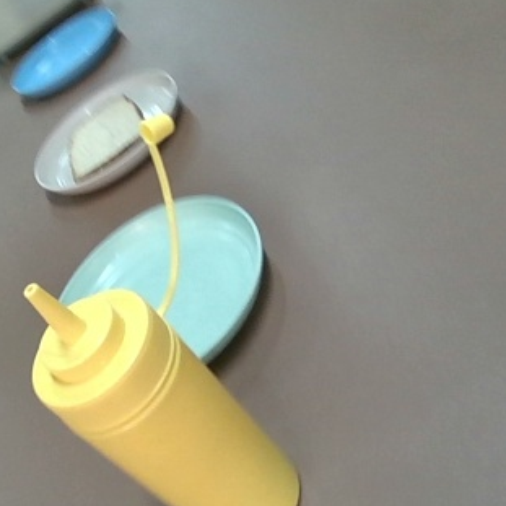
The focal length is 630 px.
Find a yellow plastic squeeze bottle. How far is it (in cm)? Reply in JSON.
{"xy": [116, 373], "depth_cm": 24.4}
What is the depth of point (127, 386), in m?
0.244
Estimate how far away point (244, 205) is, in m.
0.549
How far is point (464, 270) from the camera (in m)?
0.393
